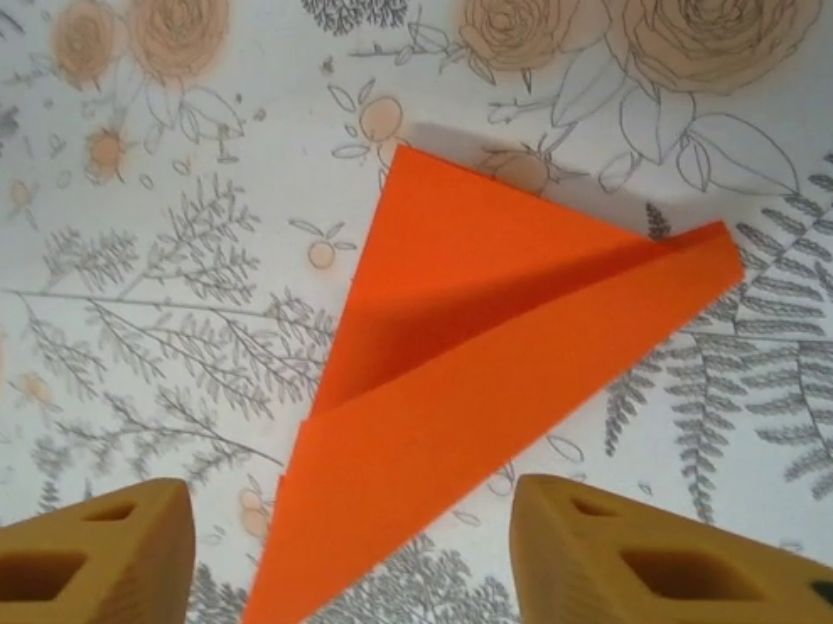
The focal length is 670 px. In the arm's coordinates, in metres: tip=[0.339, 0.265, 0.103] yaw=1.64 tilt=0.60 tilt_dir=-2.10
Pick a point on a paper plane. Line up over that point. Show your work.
Paper plane: at (483, 380)
Spot straight below the gripper: (515, 367)
Gap right in the picture ~ -0.008 m
Gap up in the picture ~ -0.004 m
Picture right, in the arm's axes = (cos(yaw), sin(yaw)) = (cos(1.64), sin(1.64)) = (-0.069, 0.998)
Picture up, in the arm's axes = (-sin(yaw), cos(yaw)) = (-0.998, -0.069)
Move = gap right * picture right + gap up * picture up = -0.008 * (-0.069, 0.998) + (-0.004) * (-0.998, -0.069) = (0.005, -0.008) m
Goal = tip + move = (0.339, 0.265) + (0.005, -0.008) = (0.344, 0.257) m
Length of the move = sqrt(0.005**2 + (-0.008)**2) = 0.009 m
Lined up before moving (within 0.02 m)? 0.009 < 0.02, so yes
